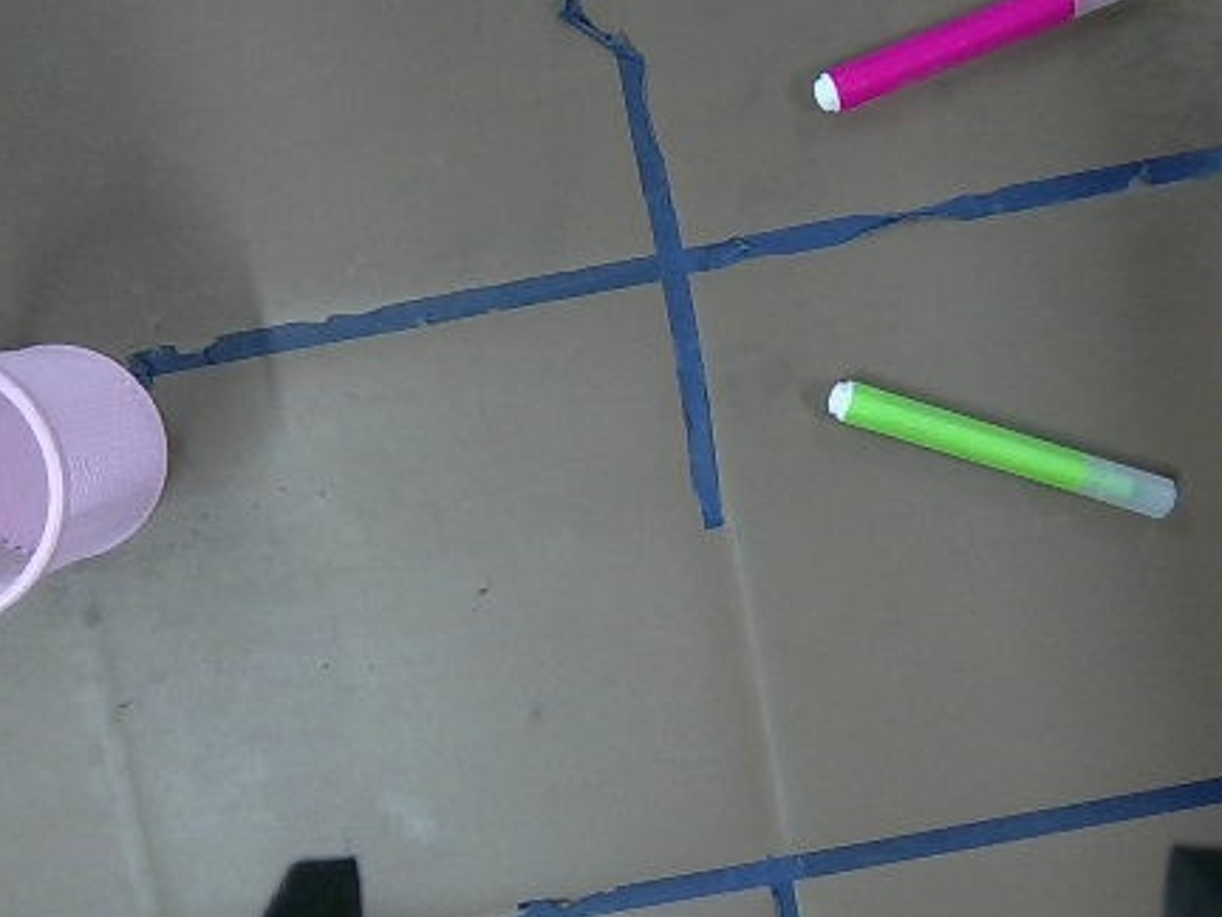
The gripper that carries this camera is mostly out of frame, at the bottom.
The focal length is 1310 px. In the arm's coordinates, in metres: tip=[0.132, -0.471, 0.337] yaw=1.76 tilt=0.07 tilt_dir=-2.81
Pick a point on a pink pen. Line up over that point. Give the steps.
Pink pen: pixel (920, 55)
Going straight down, the gripper lands at: (703, 541)
Offset right in the image ≈ 0.081 m
Offset up in the image ≈ 0.179 m
Image right, in the arm's axes = (cos(yaw), sin(yaw)) = (cos(1.76), sin(1.76)) = (-0.188, 0.982)
Image up, in the arm's axes = (-sin(yaw), cos(yaw)) = (-0.982, -0.188)
Move = offset right * image right + offset up * image up = 0.081 * (-0.188, 0.982) + 0.179 * (-0.982, -0.188) = (-0.191, 0.046) m
New position = tip + move = (0.132, -0.471) + (-0.191, 0.046) = (-0.059, -0.425) m
Distance to move = sqrt((-0.191)^2 + 0.046^2) = 0.196 m
Lined up before the move (within 0.02 m)? 0.196 >= 0.02, so no
